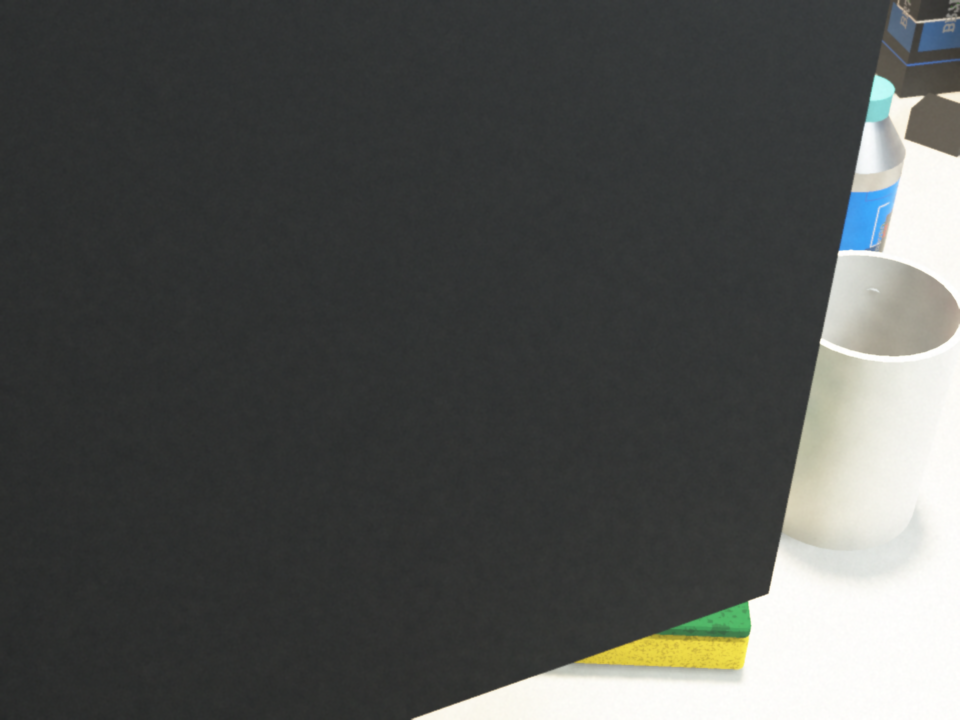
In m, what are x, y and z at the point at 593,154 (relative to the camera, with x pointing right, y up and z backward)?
(0.028, 0.051, -0.328)

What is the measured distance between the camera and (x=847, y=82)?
347 millimetres

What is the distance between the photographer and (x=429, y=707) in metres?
0.440

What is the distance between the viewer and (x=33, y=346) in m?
0.298

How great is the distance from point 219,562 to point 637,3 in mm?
182

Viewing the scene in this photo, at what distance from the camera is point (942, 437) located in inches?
26.27

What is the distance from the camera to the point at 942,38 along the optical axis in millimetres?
911

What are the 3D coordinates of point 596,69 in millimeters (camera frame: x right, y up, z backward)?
(27, 68, -313)

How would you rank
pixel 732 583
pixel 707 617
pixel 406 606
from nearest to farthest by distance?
1. pixel 406 606
2. pixel 732 583
3. pixel 707 617

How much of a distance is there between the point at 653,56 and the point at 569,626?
0.672ft

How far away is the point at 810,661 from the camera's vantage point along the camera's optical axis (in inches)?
22.10

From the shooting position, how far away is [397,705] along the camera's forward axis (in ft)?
1.418

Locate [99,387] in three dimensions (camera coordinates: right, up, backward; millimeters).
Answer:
(-89, -6, -311)

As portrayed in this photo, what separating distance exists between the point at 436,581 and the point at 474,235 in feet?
0.403

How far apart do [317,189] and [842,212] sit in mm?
157

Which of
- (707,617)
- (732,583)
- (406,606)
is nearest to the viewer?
(406,606)

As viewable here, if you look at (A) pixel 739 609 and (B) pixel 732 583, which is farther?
(A) pixel 739 609

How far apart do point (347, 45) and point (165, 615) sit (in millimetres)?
169

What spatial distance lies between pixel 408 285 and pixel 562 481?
0.097 m

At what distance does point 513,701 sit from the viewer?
546 millimetres

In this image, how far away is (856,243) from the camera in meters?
0.734

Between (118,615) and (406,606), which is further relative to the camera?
(406,606)

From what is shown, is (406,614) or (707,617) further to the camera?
(707,617)
